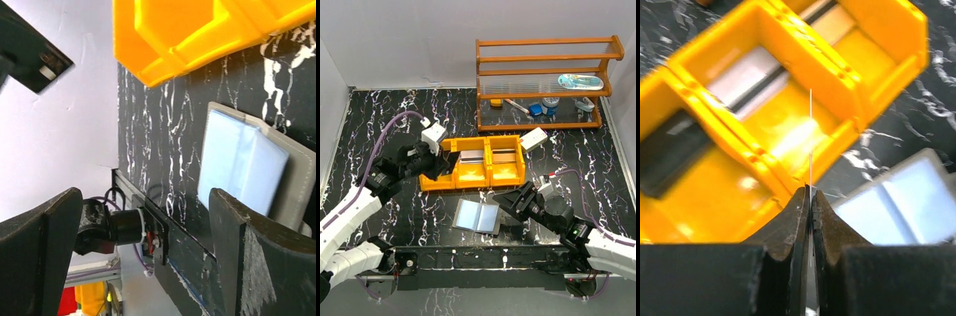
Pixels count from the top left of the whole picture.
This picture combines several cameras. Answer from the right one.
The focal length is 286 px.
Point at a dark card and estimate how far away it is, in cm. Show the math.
Position in the image: (662, 161)
Edge pixels: (649, 135), (683, 174)
Apparent span = sqrt((683 - 649)^2 + (174 - 135)^2) = 52 px
Physical span: about 5.5 cm
Depth = focal length * physical span / apparent span = 286 * 5.5 / 52 = 30.2 cm
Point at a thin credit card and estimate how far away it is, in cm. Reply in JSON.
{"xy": [810, 131], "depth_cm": 34.9}
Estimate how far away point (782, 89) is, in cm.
35.3
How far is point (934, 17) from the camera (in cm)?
41.3
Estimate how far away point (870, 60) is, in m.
0.381
